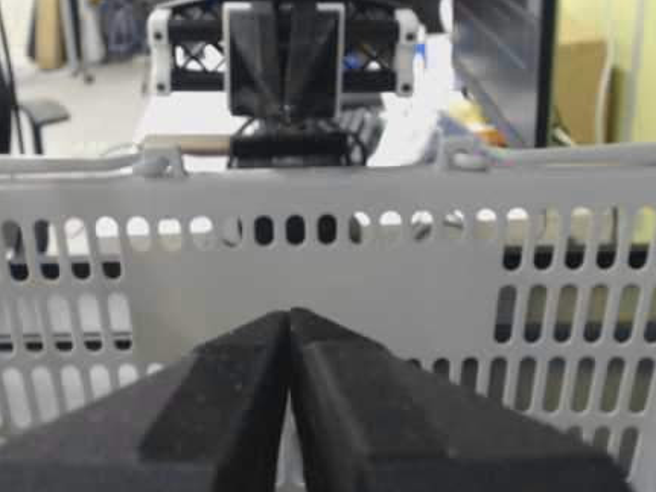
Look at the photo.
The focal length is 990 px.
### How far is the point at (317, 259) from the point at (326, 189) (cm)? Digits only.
3.2

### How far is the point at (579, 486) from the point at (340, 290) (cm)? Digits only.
33.1

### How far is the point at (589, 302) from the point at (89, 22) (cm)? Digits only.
397.9

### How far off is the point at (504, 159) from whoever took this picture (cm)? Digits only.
38.8

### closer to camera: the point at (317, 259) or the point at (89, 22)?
point at (317, 259)

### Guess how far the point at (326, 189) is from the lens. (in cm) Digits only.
39.1

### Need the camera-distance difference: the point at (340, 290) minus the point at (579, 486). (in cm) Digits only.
33.1

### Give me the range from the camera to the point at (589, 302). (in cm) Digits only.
42.7

